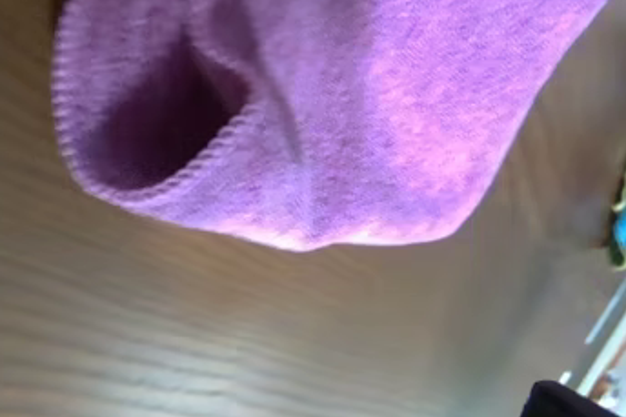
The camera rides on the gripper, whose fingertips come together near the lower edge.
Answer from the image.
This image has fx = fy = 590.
The purple cloth at <323, 22> lies ahead of the gripper tips, along the gripper axis, by 7.4 cm.
The side offset from the fingertips to the purple cloth at <323, 22> works out to 2.0 cm right.
